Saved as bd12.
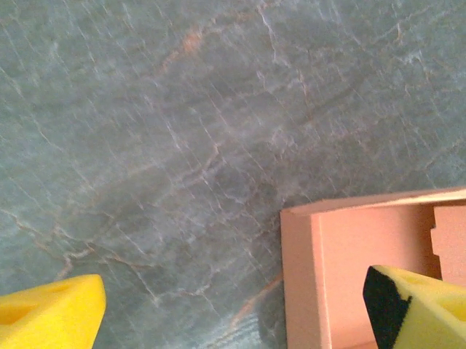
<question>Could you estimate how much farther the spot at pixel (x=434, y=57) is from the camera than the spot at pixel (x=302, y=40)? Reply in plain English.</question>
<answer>The range offset of the spot at pixel (x=434, y=57) beyond the spot at pixel (x=302, y=40) is 0.049 m.</answer>
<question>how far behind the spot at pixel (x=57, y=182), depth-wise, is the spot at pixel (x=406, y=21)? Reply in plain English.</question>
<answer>Taking the spot at pixel (x=57, y=182) as the reference, the spot at pixel (x=406, y=21) is farther away by 0.107 m.</answer>
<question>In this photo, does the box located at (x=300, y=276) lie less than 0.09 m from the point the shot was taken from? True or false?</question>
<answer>false</answer>
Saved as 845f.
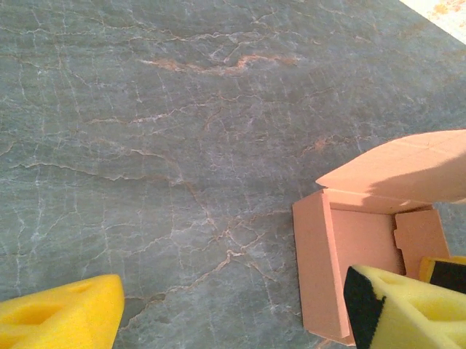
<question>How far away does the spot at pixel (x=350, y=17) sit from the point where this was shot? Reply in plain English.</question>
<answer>The depth of the spot at pixel (x=350, y=17) is 0.405 m.</answer>
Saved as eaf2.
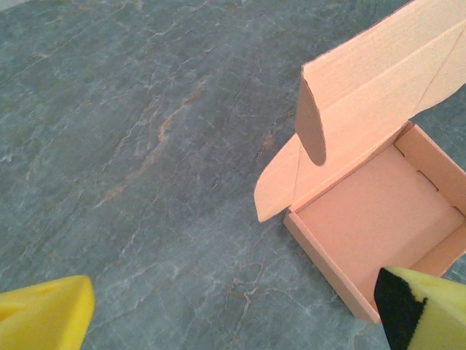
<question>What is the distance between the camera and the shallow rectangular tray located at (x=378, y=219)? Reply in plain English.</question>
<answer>Relative to the camera, the shallow rectangular tray located at (x=378, y=219) sits at a depth of 0.271 m.</answer>
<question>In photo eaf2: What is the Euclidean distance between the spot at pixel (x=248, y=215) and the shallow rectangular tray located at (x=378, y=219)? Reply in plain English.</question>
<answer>distance from the spot at pixel (x=248, y=215) to the shallow rectangular tray located at (x=378, y=219) is roughly 0.124 m</answer>
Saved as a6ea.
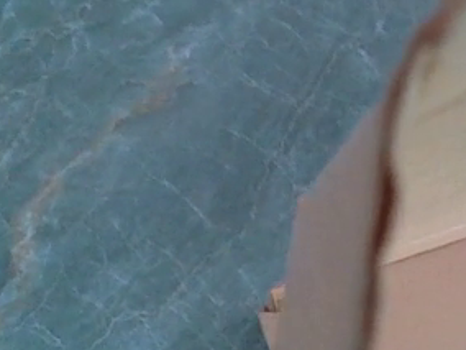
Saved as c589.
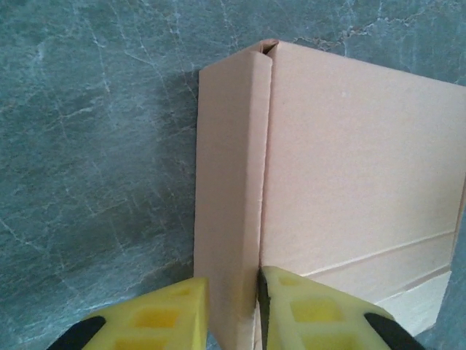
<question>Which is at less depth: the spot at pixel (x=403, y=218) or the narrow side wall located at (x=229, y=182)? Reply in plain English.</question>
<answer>Of the spot at pixel (x=403, y=218) and the narrow side wall located at (x=229, y=182), the camera is closer to the narrow side wall located at (x=229, y=182).</answer>
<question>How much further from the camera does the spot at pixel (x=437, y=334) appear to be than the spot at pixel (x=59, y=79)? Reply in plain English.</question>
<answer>The depth of the spot at pixel (x=437, y=334) exceeds that of the spot at pixel (x=59, y=79) by 0.203 m.</answer>
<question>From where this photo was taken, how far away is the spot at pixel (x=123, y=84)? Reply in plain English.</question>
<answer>From the lens, the spot at pixel (x=123, y=84) is about 0.098 m away.</answer>
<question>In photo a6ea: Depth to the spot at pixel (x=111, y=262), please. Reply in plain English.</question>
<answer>The spot at pixel (x=111, y=262) lies at roughly 0.208 m from the camera.</answer>
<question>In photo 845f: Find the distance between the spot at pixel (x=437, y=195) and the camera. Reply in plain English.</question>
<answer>The spot at pixel (x=437, y=195) lies at roughly 0.237 m from the camera.</answer>
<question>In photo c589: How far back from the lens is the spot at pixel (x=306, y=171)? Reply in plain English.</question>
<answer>Relative to the camera, the spot at pixel (x=306, y=171) sits at a depth of 0.094 m.</answer>
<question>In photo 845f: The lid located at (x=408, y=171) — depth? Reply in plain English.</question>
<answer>Relative to the camera, the lid located at (x=408, y=171) sits at a depth of 0.185 m.</answer>
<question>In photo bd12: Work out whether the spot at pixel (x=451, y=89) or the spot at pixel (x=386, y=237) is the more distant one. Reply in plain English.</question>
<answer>Given the spot at pixel (x=451, y=89) and the spot at pixel (x=386, y=237), the farther one from the lens is the spot at pixel (x=451, y=89).</answer>
